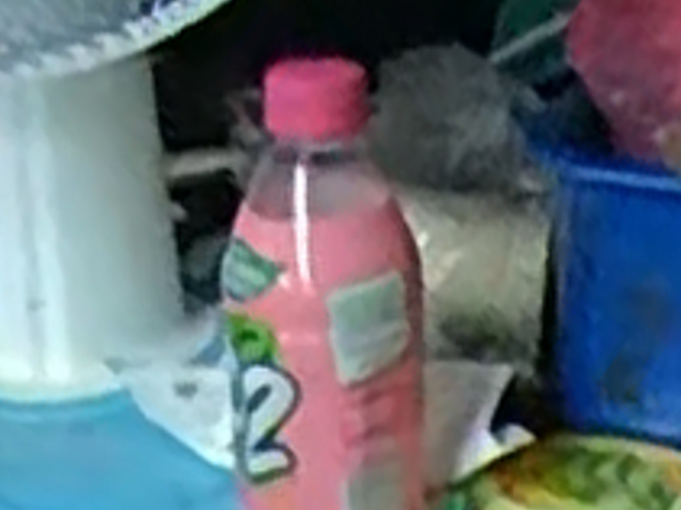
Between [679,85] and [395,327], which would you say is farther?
[679,85]

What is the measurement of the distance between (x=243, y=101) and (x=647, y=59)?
194mm

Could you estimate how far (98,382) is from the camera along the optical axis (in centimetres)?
79.8

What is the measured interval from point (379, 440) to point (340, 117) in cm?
9.8

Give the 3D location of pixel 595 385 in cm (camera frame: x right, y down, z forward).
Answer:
(9.0, 4.6, 75.2)

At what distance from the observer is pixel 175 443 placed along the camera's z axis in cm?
75.1

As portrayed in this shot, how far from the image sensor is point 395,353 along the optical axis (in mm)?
637

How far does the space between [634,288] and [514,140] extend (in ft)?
0.583

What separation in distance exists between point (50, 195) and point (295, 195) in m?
0.155

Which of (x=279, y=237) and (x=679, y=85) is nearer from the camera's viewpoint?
(x=279, y=237)

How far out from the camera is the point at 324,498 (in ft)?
2.110

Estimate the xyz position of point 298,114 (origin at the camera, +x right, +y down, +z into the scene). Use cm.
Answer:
(-1.2, -4.1, 62.6)

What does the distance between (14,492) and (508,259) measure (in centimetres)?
20.7

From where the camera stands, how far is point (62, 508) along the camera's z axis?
0.724m

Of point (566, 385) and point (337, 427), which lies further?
point (566, 385)

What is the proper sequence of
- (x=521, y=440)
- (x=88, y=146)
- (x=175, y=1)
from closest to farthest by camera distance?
(x=175, y=1)
(x=521, y=440)
(x=88, y=146)

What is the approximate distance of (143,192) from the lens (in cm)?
78.5

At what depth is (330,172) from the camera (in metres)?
0.630

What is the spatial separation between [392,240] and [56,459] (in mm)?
175

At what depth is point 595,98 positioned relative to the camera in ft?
2.533

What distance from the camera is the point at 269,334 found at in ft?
2.051

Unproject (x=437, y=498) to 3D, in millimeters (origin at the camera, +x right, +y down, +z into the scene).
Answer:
(30, 76, 664)

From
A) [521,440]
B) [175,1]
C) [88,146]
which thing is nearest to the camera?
[175,1]
